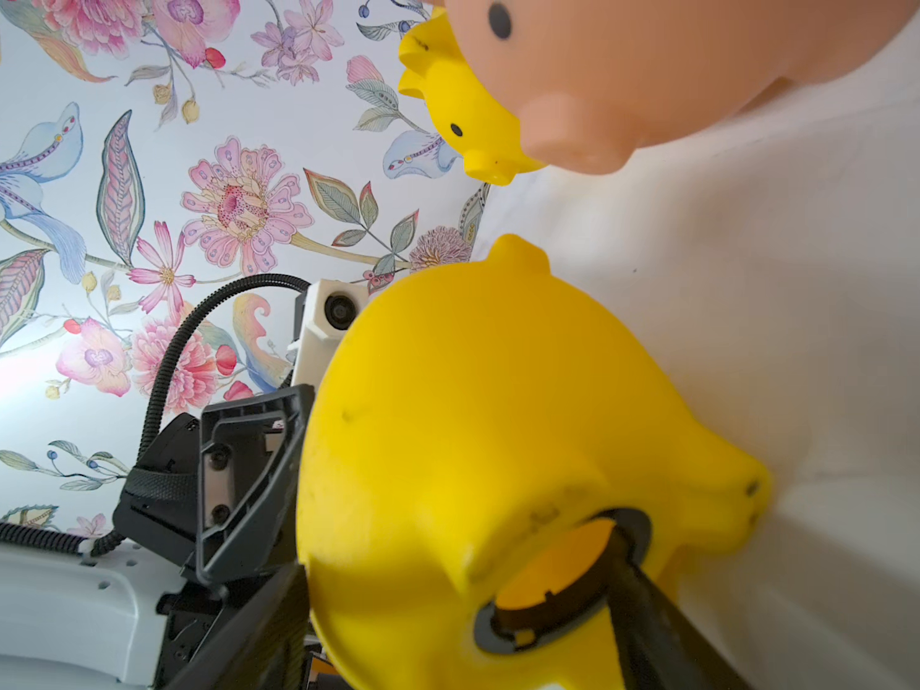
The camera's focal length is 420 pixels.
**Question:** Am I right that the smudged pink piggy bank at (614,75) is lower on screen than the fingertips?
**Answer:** No.

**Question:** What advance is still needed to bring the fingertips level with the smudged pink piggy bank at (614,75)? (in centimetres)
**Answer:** Along the gripper's pointing direction, the smudged pink piggy bank at (614,75) lies ahead of the fingertips by 4.2cm.

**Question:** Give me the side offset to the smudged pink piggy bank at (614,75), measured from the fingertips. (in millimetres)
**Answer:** Laterally, the smudged pink piggy bank at (614,75) lies away from the gripper tips by 32mm to the right.

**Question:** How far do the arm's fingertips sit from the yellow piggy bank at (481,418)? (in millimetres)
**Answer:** Distance from the claw tips to the yellow piggy bank at (481,418) is estimated at 47mm.

